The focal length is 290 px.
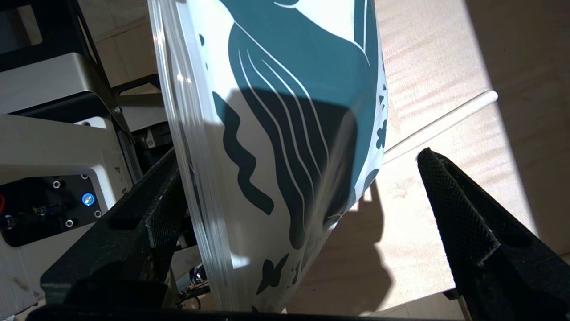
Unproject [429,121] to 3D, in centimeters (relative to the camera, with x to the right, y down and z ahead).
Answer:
(11.1, -3.1, 22.5)

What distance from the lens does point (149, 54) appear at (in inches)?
38.95

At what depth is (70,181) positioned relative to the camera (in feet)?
1.244

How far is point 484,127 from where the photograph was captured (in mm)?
225

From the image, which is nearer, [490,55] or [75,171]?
[490,55]

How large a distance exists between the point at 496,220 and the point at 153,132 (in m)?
0.783

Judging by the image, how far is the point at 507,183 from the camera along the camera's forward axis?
22.4cm

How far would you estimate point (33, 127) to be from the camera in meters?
0.244

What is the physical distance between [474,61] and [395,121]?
0.257ft

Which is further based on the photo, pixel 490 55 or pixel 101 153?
pixel 101 153

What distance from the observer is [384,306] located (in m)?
0.225

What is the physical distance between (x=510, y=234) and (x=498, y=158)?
0.187m

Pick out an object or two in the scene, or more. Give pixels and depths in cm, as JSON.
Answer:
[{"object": "thin white stick", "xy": [441, 122], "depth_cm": 22.2}]

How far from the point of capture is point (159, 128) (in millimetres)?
739

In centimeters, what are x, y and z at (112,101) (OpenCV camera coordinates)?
(-24.4, -8.1, 39.8)

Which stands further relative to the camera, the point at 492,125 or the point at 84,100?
the point at 84,100

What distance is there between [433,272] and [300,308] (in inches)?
4.31

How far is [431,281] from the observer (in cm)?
22.5
